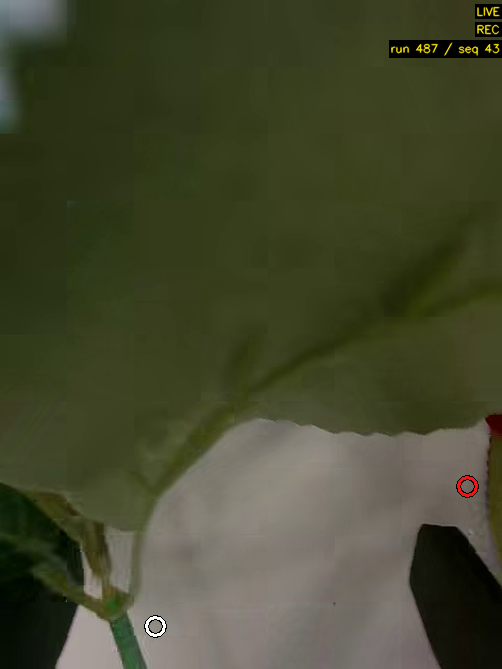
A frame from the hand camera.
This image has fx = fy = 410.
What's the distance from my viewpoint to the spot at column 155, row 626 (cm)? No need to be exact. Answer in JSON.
{"value_cm": 12}

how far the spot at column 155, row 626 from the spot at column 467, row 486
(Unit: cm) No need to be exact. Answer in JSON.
{"value_cm": 10}

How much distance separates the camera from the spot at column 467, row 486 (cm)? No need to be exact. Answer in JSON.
{"value_cm": 12}

